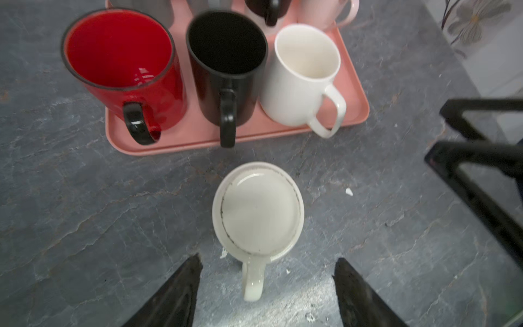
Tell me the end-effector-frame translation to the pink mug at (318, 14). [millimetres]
Shift 90 mm to the right, 157 mm up and 311 mm forward.
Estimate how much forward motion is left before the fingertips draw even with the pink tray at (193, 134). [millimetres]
About 173 mm along the axis.
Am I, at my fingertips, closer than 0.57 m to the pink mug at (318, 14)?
Yes
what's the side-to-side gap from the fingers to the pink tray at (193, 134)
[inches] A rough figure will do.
4 in to the left, approximately.
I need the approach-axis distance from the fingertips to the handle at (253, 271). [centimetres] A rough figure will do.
Something like 3 cm.
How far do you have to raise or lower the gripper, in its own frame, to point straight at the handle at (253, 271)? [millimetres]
For the arm to point straight at the handle at (253, 271), its up/down shift in the tool frame is 53 mm down.
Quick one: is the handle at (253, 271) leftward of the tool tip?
Yes
